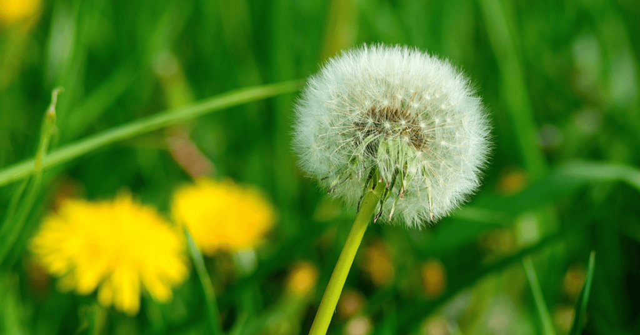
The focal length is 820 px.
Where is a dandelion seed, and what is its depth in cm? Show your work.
Pixel: (394, 131)
Opposite edges: (302, 93), (482, 165)
Span in the image = sqrt((482 - 302)^2 + (165 - 93)^2) = 194 px
True span ≈ 4.0 cm
Depth = focal length * true span / span in the image = 820 * 4.0 / 194 = 16.9 cm
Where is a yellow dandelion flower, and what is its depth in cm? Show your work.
Pixel: (112, 250)
Opposite edges: (36, 235), (186, 268)
Span in the image = sqrt((186 - 36)^2 + (268 - 235)^2) = 154 px
True span ≈ 4.5 cm
Depth = focal length * true span / span in the image = 820 * 4.5 / 154 = 24.0 cm
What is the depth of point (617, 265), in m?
0.29
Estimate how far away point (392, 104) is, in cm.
16.9
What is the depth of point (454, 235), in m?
0.27
